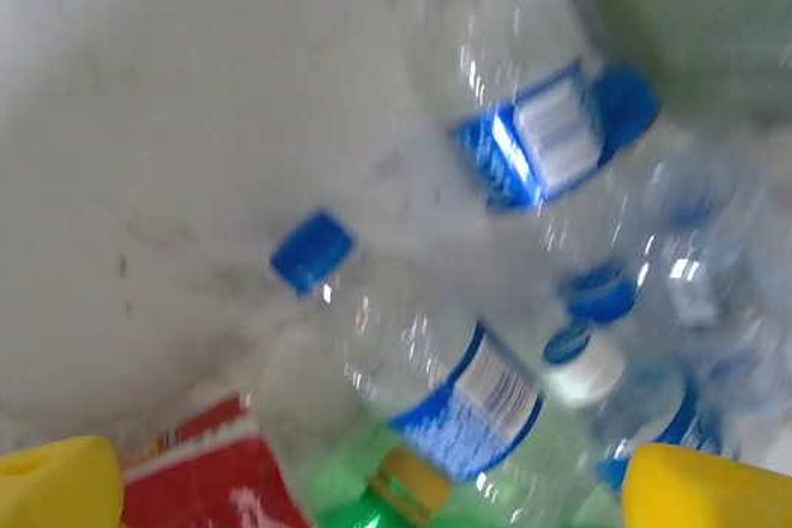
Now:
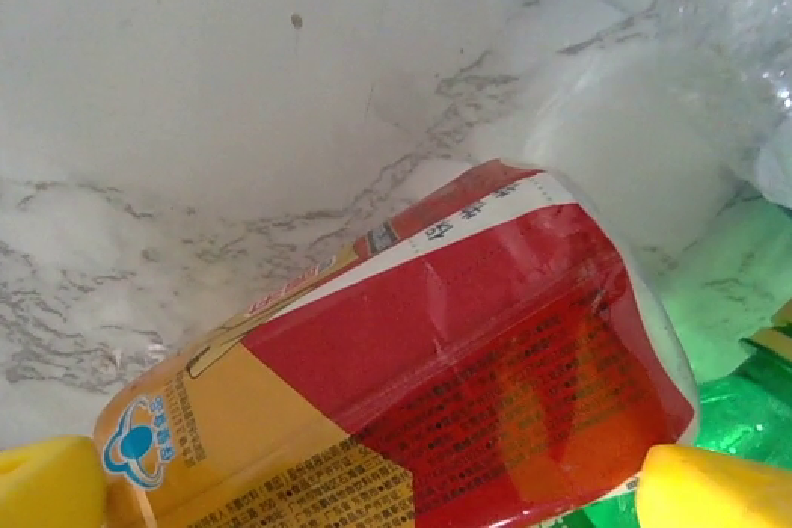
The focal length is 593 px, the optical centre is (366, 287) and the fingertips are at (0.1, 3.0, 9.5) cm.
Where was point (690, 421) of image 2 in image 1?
out of view
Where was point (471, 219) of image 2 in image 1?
[214, 436]
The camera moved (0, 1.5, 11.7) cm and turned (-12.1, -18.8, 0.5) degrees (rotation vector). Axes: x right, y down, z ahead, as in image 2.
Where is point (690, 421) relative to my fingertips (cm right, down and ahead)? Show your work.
Same point in image 1: out of view, so can't triangulate
Estimated depth ~ 9.1 cm
Right of the camera = (x - centre x) * depth / focal length = (690 - 366) * 9.1 / 593 = 5.0 cm
Down from the camera = (y - centre y) * depth / focal length = (421 - 287) * 9.1 / 593 = 2.1 cm
Offset = (right, down, depth) - fingertips = (5.0, 2.1, 9.1) - (0.1, 3.0, 9.5) = (4.9, -0.9, -0.4) cm
Between the fingers? maybe
